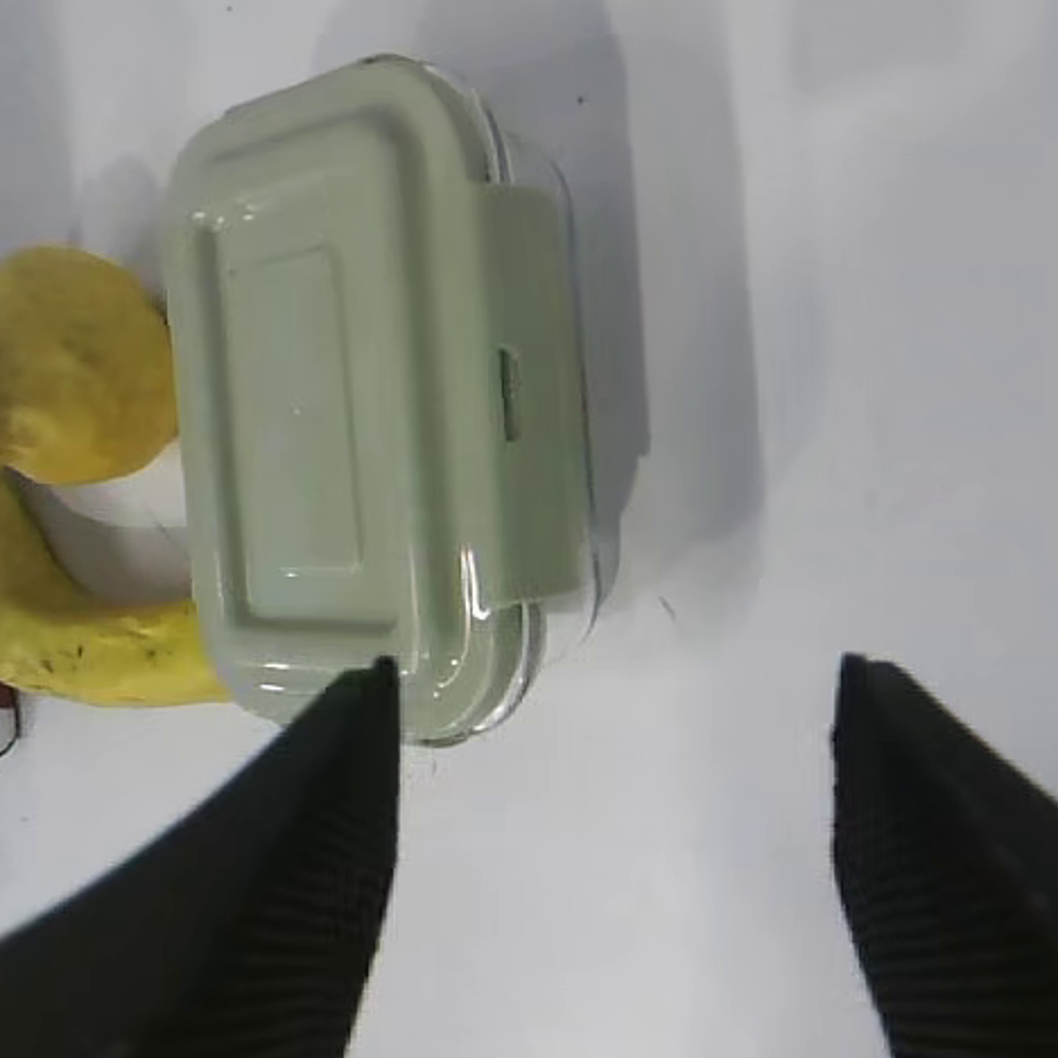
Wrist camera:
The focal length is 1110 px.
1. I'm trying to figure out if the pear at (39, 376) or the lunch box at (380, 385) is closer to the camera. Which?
lunch box
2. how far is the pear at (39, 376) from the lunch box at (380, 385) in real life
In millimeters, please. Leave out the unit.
148
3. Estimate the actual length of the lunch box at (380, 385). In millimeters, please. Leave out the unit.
143
